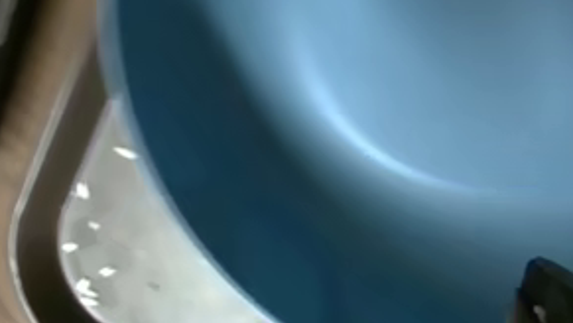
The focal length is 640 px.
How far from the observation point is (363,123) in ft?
0.690

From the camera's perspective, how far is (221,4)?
7.78 inches

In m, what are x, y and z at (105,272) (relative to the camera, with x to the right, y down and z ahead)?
(-0.071, 0.043, 0.250)

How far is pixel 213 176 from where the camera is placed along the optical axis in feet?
0.624

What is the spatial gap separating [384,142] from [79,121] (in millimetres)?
111

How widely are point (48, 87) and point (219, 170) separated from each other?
0.286ft

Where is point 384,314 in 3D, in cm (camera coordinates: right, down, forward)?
(2.7, 4.2, 19.1)

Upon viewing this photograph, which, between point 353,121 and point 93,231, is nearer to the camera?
point 353,121

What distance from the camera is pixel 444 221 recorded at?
212 mm

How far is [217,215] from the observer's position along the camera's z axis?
0.611 ft

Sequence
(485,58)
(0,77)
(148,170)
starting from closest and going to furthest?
(148,170) → (485,58) → (0,77)

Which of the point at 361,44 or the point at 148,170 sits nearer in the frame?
the point at 148,170

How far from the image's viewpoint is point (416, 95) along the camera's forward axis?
204mm

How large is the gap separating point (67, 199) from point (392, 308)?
0.129 meters

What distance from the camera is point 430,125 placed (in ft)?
0.675

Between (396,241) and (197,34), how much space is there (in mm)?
90

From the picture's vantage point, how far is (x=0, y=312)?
270mm

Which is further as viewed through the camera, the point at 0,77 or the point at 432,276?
the point at 0,77

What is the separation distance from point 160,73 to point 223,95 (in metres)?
0.026

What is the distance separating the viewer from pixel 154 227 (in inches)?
9.41

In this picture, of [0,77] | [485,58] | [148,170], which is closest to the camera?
[148,170]

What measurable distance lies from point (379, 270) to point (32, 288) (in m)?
0.139

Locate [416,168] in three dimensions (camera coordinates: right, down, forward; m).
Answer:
(0.041, 0.002, 0.211)
